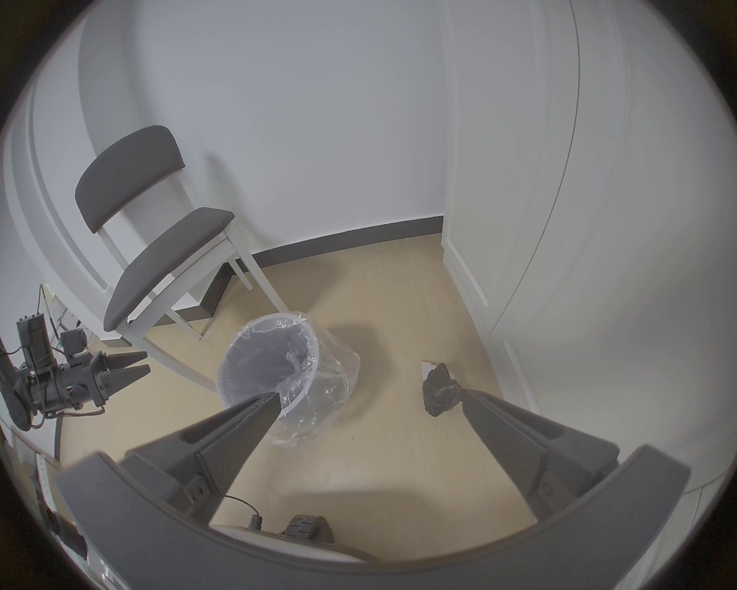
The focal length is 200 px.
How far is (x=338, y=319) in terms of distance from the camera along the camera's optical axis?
26.70 inches

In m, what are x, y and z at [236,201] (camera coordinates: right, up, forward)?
(-0.558, 0.399, 0.694)

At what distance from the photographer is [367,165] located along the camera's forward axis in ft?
2.192

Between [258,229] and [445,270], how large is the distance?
83.2 cm

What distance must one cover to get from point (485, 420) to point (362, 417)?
0.477 metres

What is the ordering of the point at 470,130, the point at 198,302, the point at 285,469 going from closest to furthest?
the point at 470,130
the point at 285,469
the point at 198,302

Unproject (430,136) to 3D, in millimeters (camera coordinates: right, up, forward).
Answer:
(230, 587, 592)

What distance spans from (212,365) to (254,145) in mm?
835

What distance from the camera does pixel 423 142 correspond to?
0.610 metres

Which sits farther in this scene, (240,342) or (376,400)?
(376,400)

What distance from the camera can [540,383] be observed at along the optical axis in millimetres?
275

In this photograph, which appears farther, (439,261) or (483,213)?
(439,261)

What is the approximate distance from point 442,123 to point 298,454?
113.6 cm

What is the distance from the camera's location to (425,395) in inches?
15.41

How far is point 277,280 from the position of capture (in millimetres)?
874

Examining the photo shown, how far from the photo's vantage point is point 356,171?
68.1cm

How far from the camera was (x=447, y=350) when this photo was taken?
1.796 ft

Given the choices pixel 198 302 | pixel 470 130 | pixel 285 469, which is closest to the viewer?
pixel 470 130

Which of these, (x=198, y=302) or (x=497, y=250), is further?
(x=198, y=302)

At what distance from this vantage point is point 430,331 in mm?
595

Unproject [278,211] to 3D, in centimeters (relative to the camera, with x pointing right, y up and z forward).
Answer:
(-38.1, 35.9, 76.4)

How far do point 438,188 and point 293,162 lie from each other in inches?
23.32

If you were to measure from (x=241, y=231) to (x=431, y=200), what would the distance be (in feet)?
2.862
